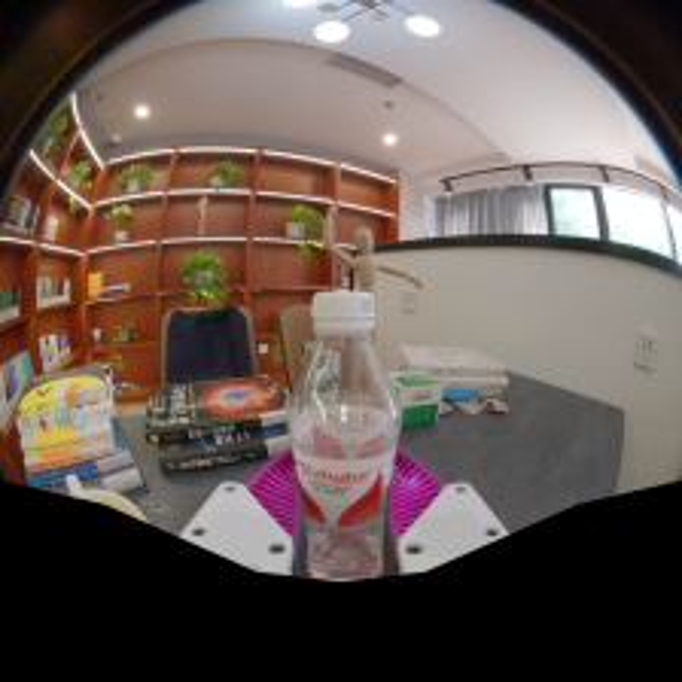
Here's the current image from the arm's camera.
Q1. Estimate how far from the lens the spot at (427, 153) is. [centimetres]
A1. 213.2 centimetres

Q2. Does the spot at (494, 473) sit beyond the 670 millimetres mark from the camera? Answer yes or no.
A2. no

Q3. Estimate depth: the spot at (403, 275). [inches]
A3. 16.6 inches

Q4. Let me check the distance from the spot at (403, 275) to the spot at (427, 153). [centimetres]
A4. 261.0 centimetres

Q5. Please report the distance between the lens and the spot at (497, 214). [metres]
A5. 2.231 metres

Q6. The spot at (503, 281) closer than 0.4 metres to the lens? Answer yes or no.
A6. no

